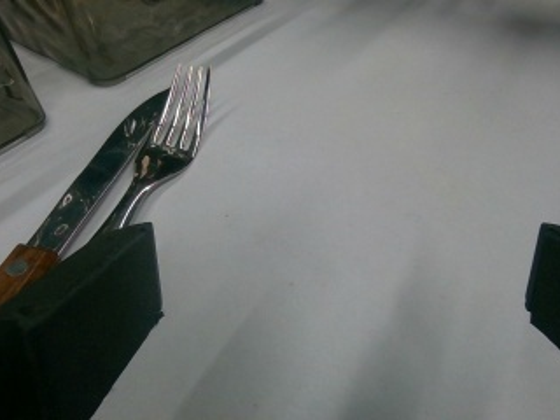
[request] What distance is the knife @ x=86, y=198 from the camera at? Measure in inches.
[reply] That's 6.1 in.
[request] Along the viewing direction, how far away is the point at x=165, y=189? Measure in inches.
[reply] Roughly 6.5 in.
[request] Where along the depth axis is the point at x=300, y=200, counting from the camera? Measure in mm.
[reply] It's roughly 167 mm from the lens.
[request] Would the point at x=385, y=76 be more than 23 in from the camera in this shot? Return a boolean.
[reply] False
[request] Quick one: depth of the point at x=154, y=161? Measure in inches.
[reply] Its depth is about 6.7 in.
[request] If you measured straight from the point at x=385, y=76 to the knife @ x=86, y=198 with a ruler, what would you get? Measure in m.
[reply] approx 0.181 m
